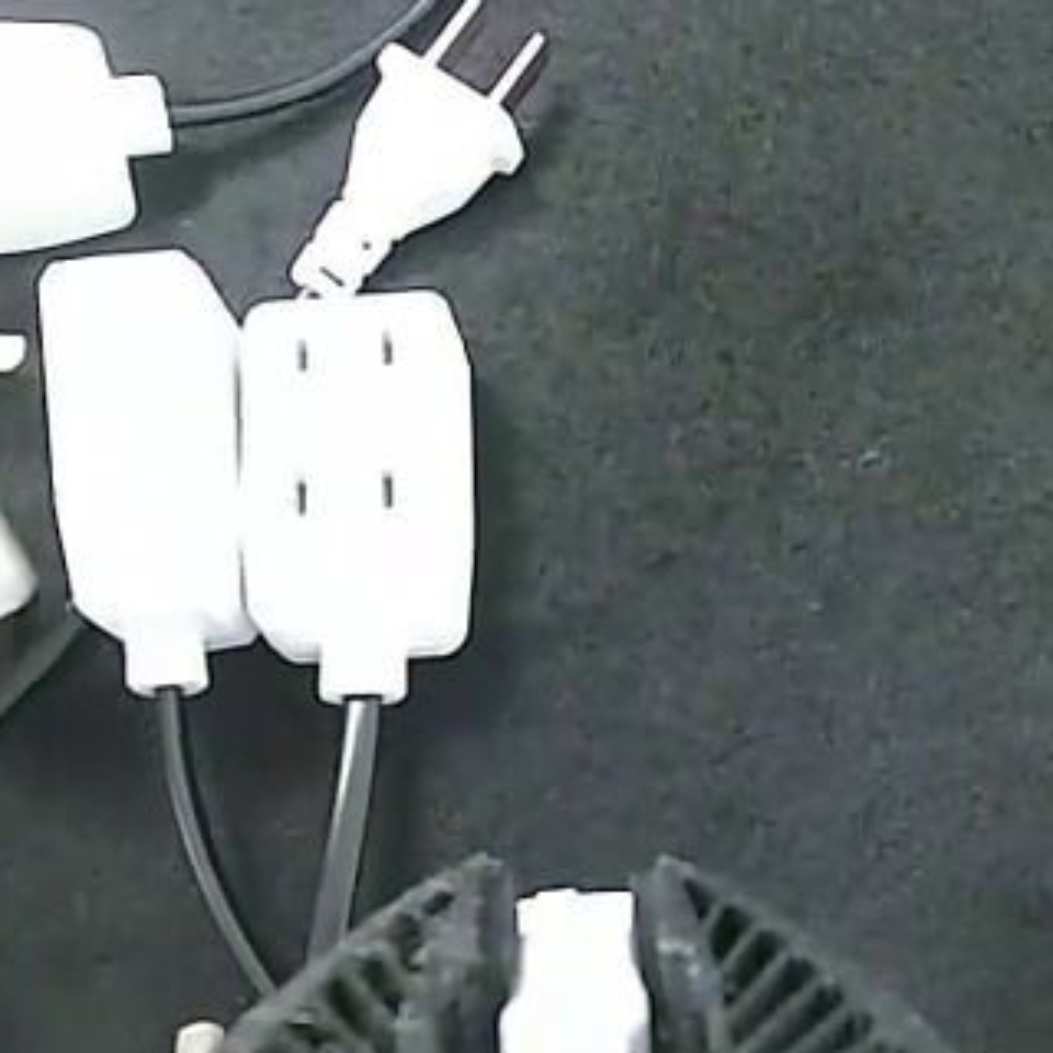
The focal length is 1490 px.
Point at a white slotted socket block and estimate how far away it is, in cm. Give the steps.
Pixel: (353, 488)
Endpoints: (358, 297), (358, 699)
Span in pixels = 699 - 297 = 402 px
Actual span ≈ 5.6 cm
Depth = focal length * actual span / span in pixels = 1490 * 5.6 / 402 = 20.8 cm
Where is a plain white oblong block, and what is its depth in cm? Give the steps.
Pixel: (143, 475)
Endpoints: (135, 256), (158, 689)
Span in pixels = sqrt((158 - 135)^2 + (689 - 256)^2) = 434 px
Actual span ≈ 5.7 cm
Depth = focal length * actual span / span in pixels = 1490 * 5.7 / 434 = 19.6 cm
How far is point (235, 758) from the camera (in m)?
0.212
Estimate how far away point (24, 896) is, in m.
0.208
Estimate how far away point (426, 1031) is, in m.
0.108
